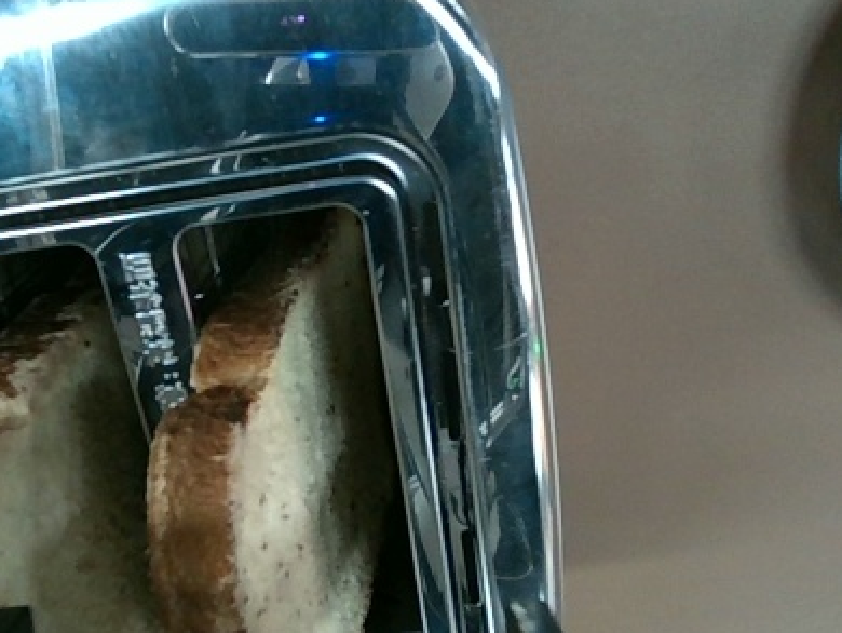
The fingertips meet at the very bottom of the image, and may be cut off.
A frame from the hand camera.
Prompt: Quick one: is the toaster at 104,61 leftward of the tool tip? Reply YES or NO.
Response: YES

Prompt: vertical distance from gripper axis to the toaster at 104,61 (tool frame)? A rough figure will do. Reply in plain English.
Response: Moving 0.11 m up aligns it.

